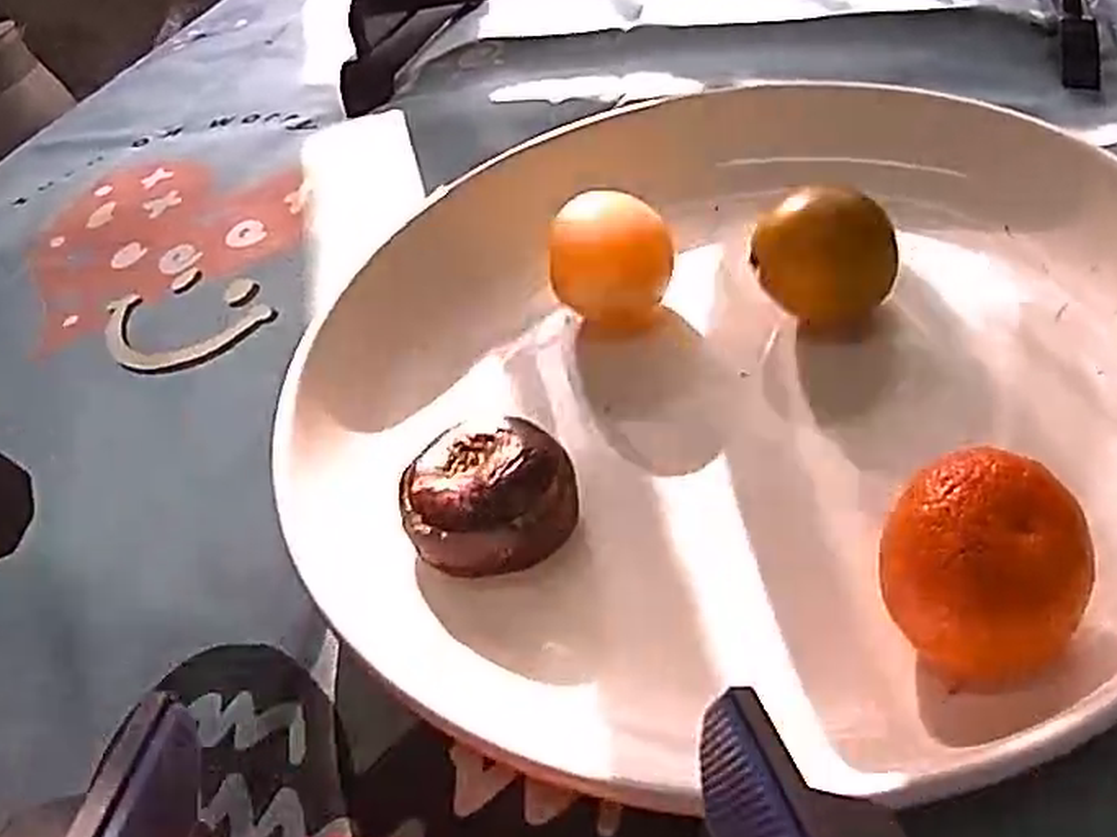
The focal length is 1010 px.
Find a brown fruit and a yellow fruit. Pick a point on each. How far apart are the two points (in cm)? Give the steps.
Brown fruit: pixel (488, 492), depth: about 22.3 cm
Yellow fruit: pixel (612, 257), depth: about 26.9 cm
Difference across the image: about 7.1 cm
Depth difference = 26.9 - 22.3 = 4.6 cm
Distance = sqrt(difference across the image^2 + depth difference^2) = sqrt(7.1^2 + 4.6^2) = 8.5 cm
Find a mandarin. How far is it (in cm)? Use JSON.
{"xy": [985, 582], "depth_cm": 16.5}
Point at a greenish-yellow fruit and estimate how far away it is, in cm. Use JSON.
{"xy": [826, 254], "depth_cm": 24.8}
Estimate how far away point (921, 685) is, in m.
0.182
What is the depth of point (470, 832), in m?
0.198
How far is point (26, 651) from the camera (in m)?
0.275
